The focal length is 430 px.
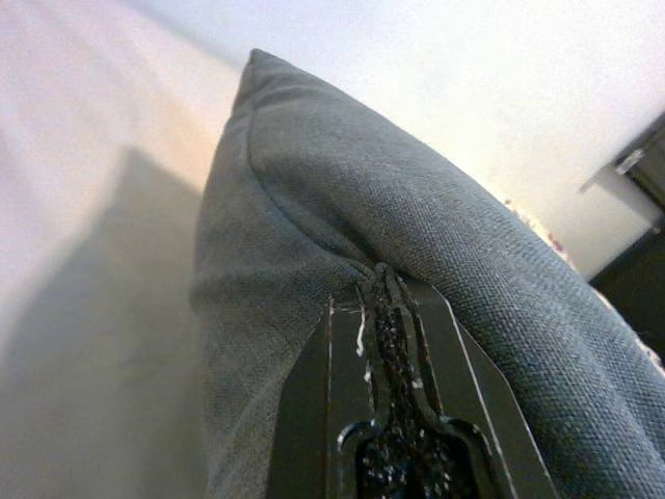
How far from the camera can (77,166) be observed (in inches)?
12.01

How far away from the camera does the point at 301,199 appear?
14.5cm

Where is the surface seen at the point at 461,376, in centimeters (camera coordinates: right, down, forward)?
(2.0, 2.0, 6.6)

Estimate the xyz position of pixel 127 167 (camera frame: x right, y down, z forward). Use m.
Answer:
(-0.173, -0.069, 0.342)

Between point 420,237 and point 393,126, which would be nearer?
point 420,237

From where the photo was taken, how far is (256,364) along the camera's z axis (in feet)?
0.40

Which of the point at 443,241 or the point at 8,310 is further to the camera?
the point at 8,310

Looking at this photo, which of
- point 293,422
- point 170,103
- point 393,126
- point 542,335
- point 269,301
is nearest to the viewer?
point 293,422

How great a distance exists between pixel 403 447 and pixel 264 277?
0.08 m

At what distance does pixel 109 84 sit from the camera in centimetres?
41.9

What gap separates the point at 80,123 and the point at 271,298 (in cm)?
31.4

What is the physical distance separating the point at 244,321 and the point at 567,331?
92 mm

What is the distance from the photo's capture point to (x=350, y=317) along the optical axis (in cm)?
8.1

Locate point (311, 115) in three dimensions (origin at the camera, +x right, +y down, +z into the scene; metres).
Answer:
(-0.013, -0.064, 0.197)

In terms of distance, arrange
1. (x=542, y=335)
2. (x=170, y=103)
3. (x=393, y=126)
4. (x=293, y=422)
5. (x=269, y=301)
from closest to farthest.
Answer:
(x=293, y=422) → (x=542, y=335) → (x=269, y=301) → (x=393, y=126) → (x=170, y=103)

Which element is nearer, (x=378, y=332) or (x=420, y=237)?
(x=378, y=332)

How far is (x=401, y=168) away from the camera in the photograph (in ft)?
0.43

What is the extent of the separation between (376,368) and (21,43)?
477 mm

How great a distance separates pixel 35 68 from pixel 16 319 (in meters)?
0.27

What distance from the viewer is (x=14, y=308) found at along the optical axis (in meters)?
0.21

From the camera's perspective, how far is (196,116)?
1.596 feet

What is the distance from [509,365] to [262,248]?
0.293 feet

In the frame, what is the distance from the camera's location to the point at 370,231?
0.12 metres
